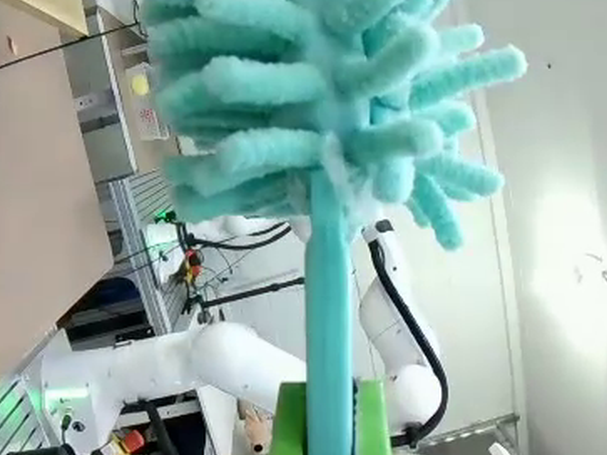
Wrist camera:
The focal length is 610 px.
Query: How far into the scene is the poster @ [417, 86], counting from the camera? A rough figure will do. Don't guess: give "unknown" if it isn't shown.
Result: unknown
